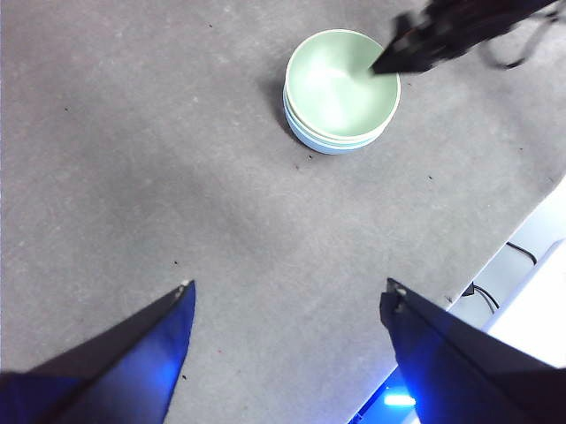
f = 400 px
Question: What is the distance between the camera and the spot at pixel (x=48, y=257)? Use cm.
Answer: 44 cm.

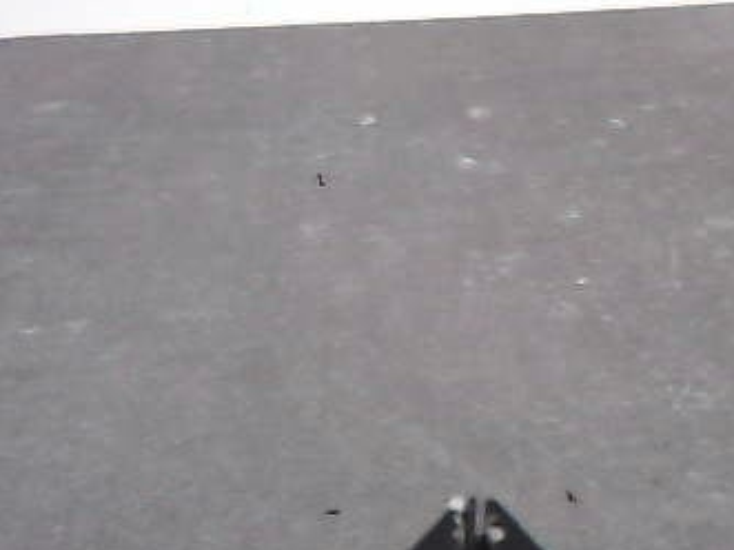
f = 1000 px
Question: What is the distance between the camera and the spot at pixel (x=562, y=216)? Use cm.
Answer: 47 cm.

